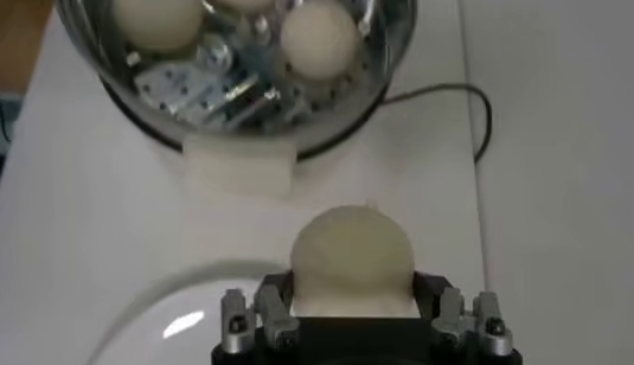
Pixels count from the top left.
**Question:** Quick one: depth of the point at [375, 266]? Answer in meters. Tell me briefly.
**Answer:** The estimated depth of the point at [375, 266] from the camera is 0.220 m.

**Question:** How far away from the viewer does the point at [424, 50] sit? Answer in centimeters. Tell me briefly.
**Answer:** Relative to the camera, the point at [424, 50] sits at a depth of 59.7 cm.

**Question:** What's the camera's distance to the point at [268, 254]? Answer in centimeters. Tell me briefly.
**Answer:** From the viewpoint of this photo, the point at [268, 254] is 47.3 cm away.

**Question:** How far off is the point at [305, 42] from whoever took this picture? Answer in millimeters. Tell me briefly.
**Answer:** The point at [305, 42] lies at roughly 357 mm from the camera.

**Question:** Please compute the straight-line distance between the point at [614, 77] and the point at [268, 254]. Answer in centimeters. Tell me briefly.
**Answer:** distance from the point at [614, 77] to the point at [268, 254] is roughly 63.0 cm

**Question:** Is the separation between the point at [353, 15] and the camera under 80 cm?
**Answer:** yes

